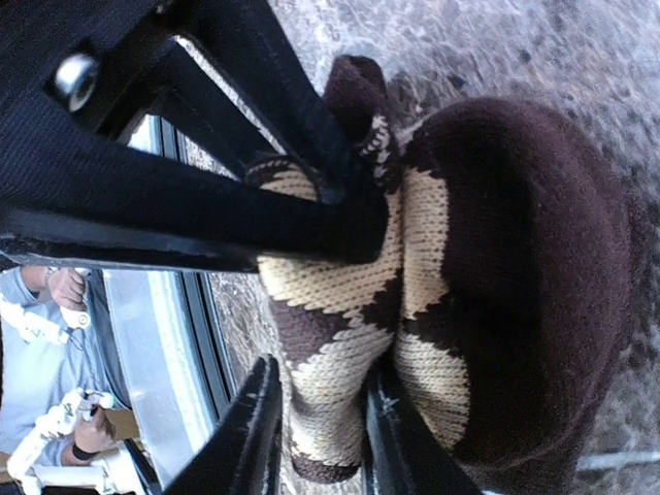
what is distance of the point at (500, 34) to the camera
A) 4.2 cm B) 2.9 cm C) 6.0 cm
C

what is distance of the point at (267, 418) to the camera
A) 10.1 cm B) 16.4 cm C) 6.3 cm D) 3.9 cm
C

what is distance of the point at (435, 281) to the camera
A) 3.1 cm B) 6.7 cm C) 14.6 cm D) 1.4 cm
B

